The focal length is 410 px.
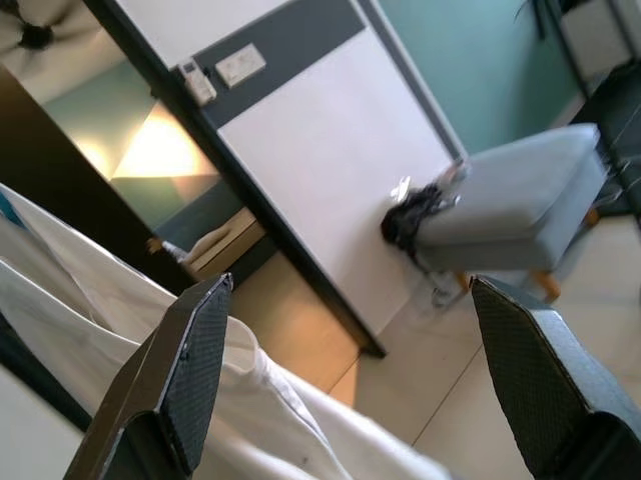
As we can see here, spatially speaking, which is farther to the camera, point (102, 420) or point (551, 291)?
point (551, 291)

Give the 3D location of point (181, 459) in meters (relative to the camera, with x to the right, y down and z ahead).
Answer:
(-0.027, 0.043, 0.078)

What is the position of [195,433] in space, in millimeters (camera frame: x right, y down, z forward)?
(-25, 39, 80)

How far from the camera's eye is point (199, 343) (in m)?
0.084

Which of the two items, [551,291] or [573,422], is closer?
[573,422]

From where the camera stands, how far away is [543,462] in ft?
0.259

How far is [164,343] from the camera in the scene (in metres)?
0.079

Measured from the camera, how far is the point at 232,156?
120.2cm

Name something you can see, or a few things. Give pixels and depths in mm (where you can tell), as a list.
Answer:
- teal wall [471,59]
- white wall panel [309,140]
- pale tiled floor [457,412]
- draped white cloth garment [262,410]
- grey cushioned stool [510,205]
- white switch plate [238,65]: 1205 mm

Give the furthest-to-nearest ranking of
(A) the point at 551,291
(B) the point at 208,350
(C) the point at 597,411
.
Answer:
(A) the point at 551,291
(B) the point at 208,350
(C) the point at 597,411

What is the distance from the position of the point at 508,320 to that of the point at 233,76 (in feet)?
4.098

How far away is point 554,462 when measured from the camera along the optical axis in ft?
0.256

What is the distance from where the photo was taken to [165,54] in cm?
112.4

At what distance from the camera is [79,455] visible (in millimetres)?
64

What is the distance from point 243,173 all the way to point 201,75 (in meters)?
0.297

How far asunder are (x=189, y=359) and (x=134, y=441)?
17 millimetres

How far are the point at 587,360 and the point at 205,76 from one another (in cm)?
125.1

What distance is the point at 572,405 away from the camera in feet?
0.225
